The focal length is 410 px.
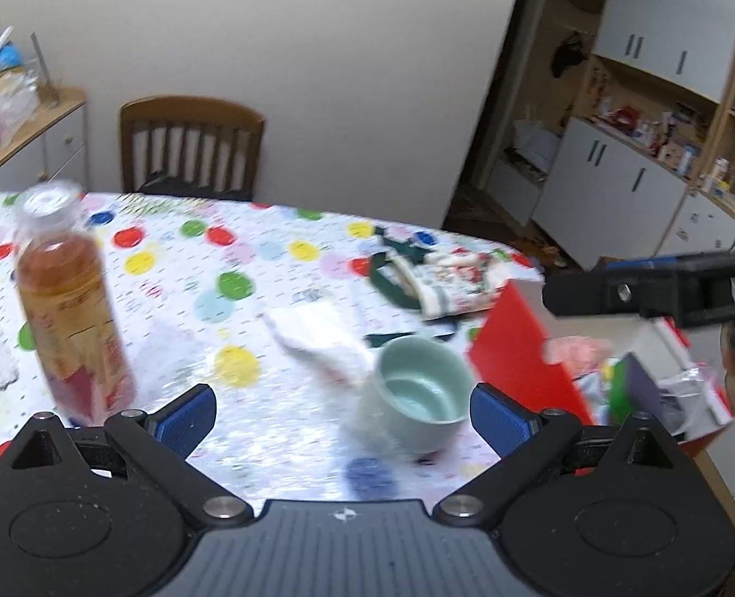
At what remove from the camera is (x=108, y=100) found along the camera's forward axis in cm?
86.9

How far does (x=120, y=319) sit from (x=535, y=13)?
10.198ft

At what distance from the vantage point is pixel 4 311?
290 mm

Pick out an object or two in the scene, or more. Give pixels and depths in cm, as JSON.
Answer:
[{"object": "red-and-white box", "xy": [521, 347], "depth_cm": 33.7}, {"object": "purple-and-green sponge", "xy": [634, 391], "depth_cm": 28.6}]

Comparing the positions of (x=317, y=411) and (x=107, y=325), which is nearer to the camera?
(x=107, y=325)

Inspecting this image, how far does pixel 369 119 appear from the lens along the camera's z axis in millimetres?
1145

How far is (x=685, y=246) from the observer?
4.761 ft

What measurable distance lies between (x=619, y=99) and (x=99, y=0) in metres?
2.732

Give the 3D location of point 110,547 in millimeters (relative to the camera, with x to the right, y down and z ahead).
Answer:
(-36, 36, 40)

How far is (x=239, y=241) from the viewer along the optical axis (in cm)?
48.9

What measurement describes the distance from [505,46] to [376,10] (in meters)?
2.079

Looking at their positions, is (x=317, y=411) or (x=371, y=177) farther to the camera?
(x=371, y=177)

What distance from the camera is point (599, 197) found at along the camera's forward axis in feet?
6.403

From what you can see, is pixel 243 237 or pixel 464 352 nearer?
pixel 464 352

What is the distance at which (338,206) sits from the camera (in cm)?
131.1

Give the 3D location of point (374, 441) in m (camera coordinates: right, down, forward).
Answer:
(0.006, 0.108, 0.292)

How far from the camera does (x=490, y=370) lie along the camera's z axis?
382 mm

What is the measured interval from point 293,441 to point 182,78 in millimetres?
1045
